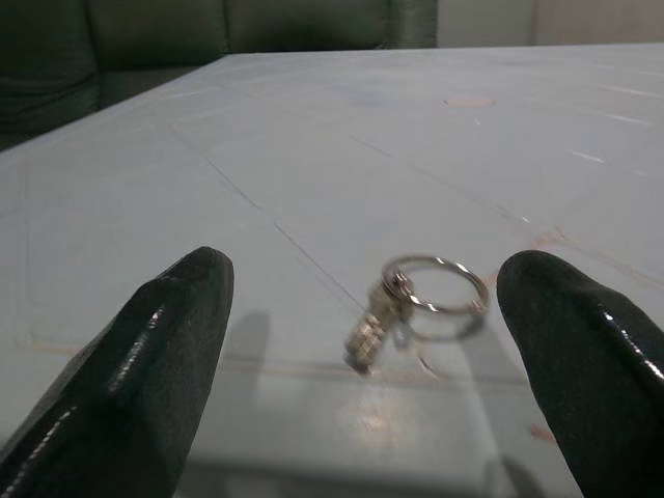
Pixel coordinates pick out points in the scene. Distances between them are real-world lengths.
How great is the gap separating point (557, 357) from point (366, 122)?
32.0 centimetres

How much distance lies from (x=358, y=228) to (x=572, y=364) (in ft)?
0.461

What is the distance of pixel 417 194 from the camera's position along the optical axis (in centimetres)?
24.0

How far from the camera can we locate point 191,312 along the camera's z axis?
2.90 inches

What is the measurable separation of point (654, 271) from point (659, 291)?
0.014 meters

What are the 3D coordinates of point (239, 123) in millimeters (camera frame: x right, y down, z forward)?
(-84, -110, 385)

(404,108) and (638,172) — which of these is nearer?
(638,172)

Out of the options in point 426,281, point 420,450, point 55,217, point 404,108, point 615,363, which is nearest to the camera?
point 615,363

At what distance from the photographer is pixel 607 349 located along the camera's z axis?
0.066 meters

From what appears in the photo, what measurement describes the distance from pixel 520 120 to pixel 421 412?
31.6 cm

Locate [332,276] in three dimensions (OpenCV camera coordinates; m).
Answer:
(0.001, 0.013, 0.174)

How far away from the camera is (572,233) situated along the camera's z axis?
0.645 feet

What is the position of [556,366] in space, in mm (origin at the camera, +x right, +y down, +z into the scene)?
(42, 23, 78)

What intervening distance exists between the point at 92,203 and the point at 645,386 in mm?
265

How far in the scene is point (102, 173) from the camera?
11.30 inches

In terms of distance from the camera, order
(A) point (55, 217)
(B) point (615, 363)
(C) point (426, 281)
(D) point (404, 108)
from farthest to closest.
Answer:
1. (D) point (404, 108)
2. (A) point (55, 217)
3. (C) point (426, 281)
4. (B) point (615, 363)

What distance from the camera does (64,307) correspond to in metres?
0.163

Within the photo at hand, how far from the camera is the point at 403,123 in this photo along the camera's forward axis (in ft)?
1.195

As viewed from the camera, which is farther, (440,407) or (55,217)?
(55,217)

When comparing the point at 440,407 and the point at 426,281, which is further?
the point at 426,281

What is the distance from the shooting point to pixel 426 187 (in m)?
0.248

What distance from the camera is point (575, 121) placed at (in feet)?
1.148

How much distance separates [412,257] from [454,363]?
5.1 centimetres
